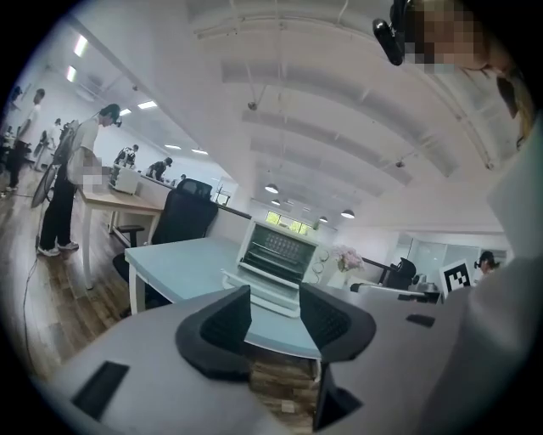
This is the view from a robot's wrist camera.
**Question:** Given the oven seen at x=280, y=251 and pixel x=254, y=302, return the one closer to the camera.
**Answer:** pixel x=254, y=302

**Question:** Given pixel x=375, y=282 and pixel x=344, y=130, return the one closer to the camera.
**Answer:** pixel x=375, y=282

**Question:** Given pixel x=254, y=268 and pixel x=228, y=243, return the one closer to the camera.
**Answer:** pixel x=254, y=268

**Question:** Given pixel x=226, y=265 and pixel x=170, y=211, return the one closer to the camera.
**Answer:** pixel x=226, y=265

